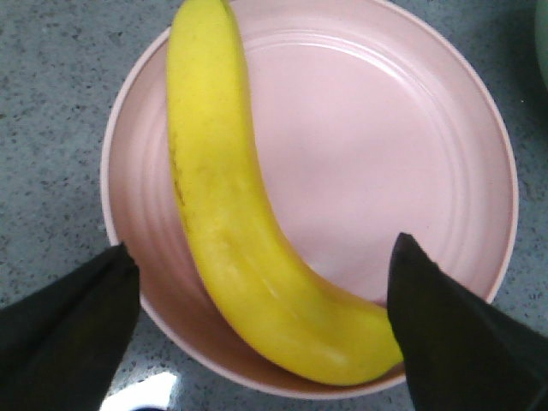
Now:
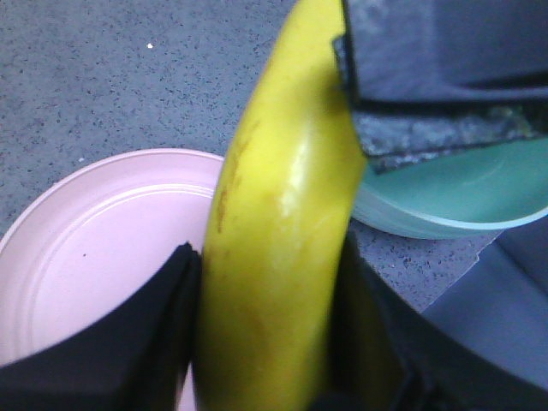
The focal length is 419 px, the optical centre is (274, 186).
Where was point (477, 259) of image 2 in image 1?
out of view
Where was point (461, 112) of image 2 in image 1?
out of view
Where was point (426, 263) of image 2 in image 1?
out of view
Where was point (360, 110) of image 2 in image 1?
moved
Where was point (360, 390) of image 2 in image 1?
out of view
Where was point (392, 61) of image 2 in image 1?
out of view
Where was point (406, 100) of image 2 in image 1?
moved
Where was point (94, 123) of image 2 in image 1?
out of view
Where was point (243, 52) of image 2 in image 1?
out of view
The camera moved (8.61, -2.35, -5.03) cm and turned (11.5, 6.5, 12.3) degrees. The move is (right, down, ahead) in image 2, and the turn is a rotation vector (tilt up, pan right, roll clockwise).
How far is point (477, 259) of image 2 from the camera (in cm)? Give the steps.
In image 1: out of view, so can't triangulate
Depth ≈ 31.9 cm
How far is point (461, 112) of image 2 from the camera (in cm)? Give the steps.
In image 1: out of view, so can't triangulate
Depth ≈ 7.7 cm
